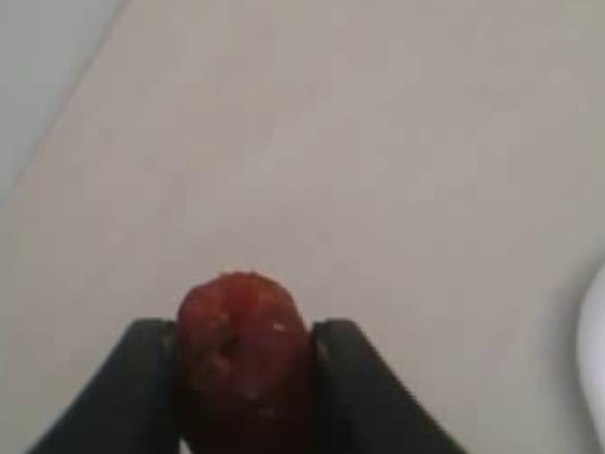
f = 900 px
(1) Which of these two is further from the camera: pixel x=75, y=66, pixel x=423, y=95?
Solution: Comparing how far pixel x=75, y=66 and pixel x=423, y=95 are from the camera, the farther is pixel x=75, y=66.
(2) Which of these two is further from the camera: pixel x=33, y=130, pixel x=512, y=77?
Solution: Comparing how far pixel x=33, y=130 and pixel x=512, y=77 are from the camera, the farther is pixel x=33, y=130.
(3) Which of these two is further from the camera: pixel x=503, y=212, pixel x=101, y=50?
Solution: Comparing how far pixel x=503, y=212 and pixel x=101, y=50 are from the camera, the farther is pixel x=101, y=50.
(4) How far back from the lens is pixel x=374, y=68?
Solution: Pixel x=374, y=68 lies at roughly 11.1 inches from the camera.
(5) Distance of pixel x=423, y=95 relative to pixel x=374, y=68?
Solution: Straight-line distance, pixel x=374, y=68 to pixel x=423, y=95: 0.9 inches.
